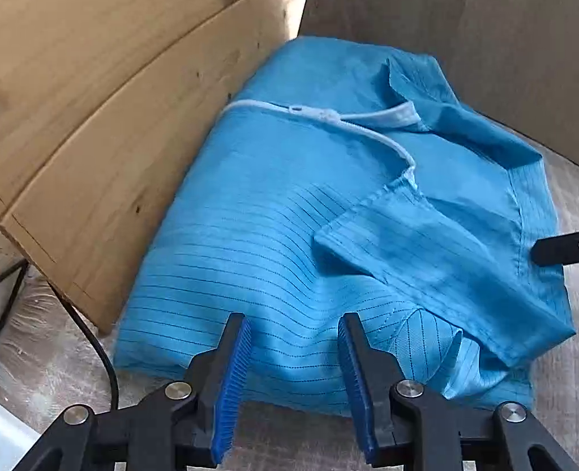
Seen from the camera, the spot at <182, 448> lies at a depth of 6.1 cm.
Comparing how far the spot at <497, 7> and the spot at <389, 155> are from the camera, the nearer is the spot at <389, 155>.
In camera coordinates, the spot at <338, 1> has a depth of 32.8 cm.
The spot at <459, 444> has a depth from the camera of 5.3 cm.
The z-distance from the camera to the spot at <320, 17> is 34.6 cm.
